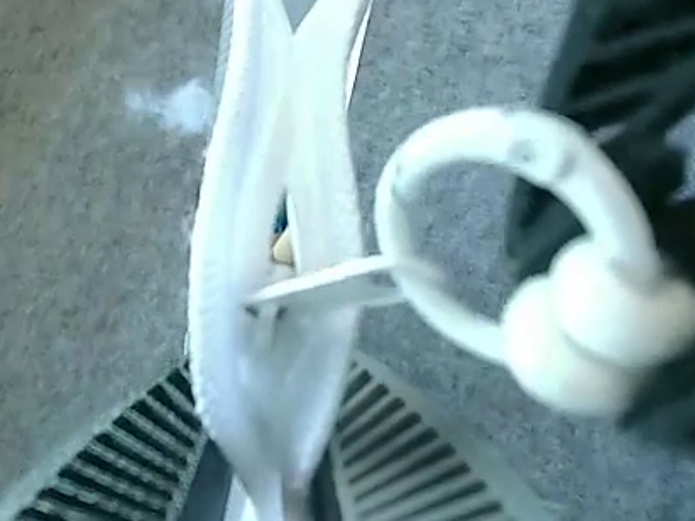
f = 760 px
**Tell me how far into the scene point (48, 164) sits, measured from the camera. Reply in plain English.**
The distance between the lens and point (48, 164) is 0.411 meters.

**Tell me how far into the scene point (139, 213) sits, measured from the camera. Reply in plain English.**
The distance between the lens and point (139, 213) is 0.368 meters.

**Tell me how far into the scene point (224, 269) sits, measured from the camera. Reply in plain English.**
The distance between the lens and point (224, 269) is 0.108 meters.

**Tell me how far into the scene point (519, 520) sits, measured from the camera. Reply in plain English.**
The distance between the lens and point (519, 520) is 0.084 meters.

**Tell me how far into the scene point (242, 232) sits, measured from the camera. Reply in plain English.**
The distance between the lens and point (242, 232) is 0.111 meters.

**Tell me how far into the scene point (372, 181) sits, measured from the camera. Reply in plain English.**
The distance between the lens and point (372, 181) is 0.314 meters.

